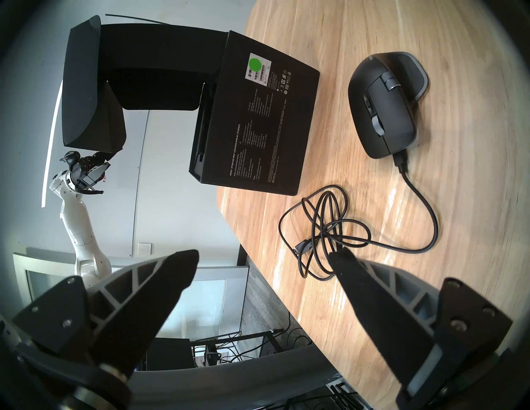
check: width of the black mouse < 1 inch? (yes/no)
no
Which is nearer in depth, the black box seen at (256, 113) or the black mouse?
black mouse
